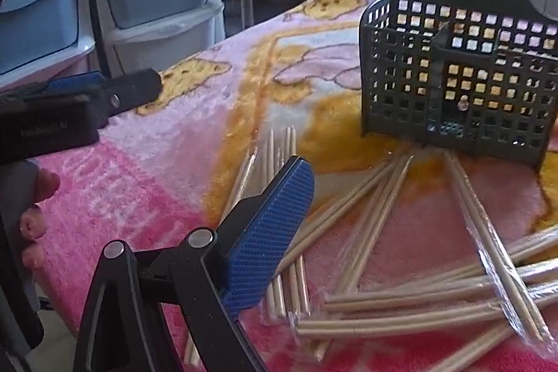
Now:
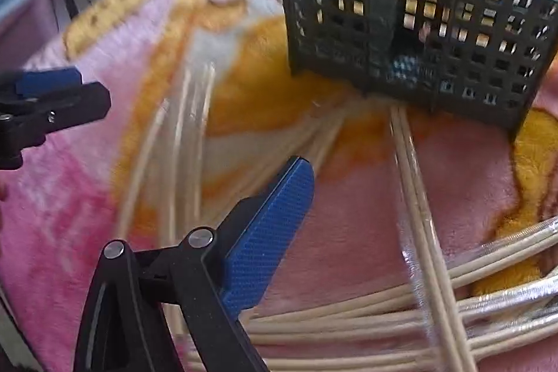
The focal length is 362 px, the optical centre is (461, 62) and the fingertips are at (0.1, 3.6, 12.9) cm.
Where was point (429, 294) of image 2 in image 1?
[495, 263]
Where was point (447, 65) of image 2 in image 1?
[486, 117]
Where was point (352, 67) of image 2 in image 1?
[413, 125]
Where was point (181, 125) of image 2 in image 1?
[272, 168]
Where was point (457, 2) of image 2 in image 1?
[492, 70]
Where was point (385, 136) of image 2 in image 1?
[444, 172]
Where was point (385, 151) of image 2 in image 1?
[446, 182]
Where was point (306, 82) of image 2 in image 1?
[375, 140]
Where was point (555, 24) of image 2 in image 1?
out of view
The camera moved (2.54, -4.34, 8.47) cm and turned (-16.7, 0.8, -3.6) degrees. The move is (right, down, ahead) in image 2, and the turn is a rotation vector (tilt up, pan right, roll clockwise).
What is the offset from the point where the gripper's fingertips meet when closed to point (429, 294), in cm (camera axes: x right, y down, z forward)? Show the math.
Match in image 1: (495, 263)
Lens distortion: significant, but it mostly cancels in the depth
Corrected for the turn = (495, 263) rotated by (16.7, -0.8, 3.6) degrees = (478, 142)
Parallax in y = 142 - 294 = -152 px
Pixels from centre = 142 - 62 = 80 px
Depth = (focal length * move down - pixels from centre * move ahead) / parallax = (362 * (-4.34) - 80 * 8.47) / (-152) = (-1571.08 - 677.6) / (-152) = -2248.68 / (-152) = 14.8 cm
Right of the camera ~ -1.5 cm
Down from the camera ~ 11.2 cm
From the fingertips = (right, down, depth) - fingertips = (-1.5, 11.2, 14.8) - (0.1, 3.6, 12.9) = (-1.6, 7.6, 1.9) cm
If I closed now, would that point be between the fingertips? no
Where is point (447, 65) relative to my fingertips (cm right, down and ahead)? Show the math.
Match in image 1: (486, 117)
Lens distortion: small
Corrected for the turn = (486, 117) rotated by (16.7, -0.8, 3.6) degrees = (481, 12)
Parallax in y = 12 - 65 = -53 px
Pixels from centre = 12 - 62 = -50 px
Depth = (focal length * move down - pixels from centre * move ahead) / parallax = (362 * (-4.34) - (-50) * 8.47) / (-53) = (-1571.08 - (-423.5)) / (-53) = -1147.58 / (-53) = 21.7 cm
Right of the camera = (x - centre x) * depth / focal length = (447 - 461) * 21.7 / 362 = -0.8 cm
Down from the camera = (y - centre y) * depth / focal length = (65 - 62) * 21.7 / 362 = 0.2 cm
From the fingertips = (right, down, depth) - fingertips = (-0.8, 0.2, 21.7) - (0.1, 3.6, 12.9) = (-0.9, -3.4, 8.8) cm
If I closed now, would that point be between the fingertips? no
